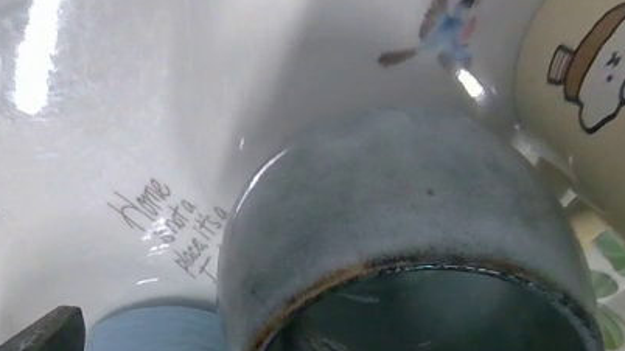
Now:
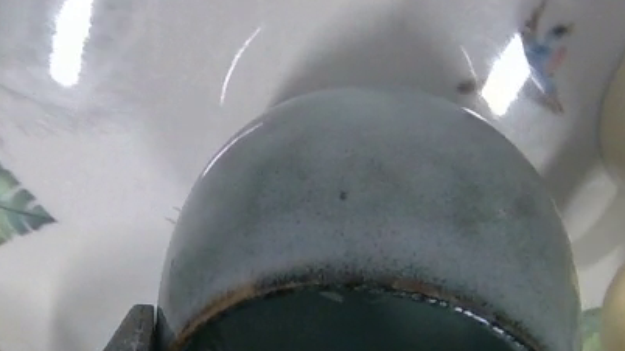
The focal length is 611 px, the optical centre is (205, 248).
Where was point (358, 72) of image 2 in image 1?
[283, 47]
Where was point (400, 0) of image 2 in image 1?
out of view
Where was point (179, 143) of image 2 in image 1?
[115, 125]
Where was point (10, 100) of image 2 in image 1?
out of view
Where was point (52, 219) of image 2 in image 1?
out of view
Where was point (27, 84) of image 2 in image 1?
out of view
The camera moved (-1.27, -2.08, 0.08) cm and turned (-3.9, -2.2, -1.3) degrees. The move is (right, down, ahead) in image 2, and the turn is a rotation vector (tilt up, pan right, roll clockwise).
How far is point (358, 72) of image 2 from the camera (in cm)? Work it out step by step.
Match in image 1: (283, 47)
Lens distortion: small
Corrected for the turn = (283, 47) rotated by (3.9, 2.2, 1.3) degrees = (314, 1)
Parallax in y = 1 - 72 = -71 px
Pixels from centre = 1 - 248 = -247 px
Depth = (focal length × move down - pixels from centre × move ahead) / parallax = (611 × (-2.08) - (-247) × 0.08) / (-71) = (-1270.88 - (-19.76)) / (-71) = -1251.12 / (-71) = 17.6 cm
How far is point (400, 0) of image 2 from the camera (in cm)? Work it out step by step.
Match in image 1: out of view, so can't triangulate
Estimated depth ≈ 16.5 cm
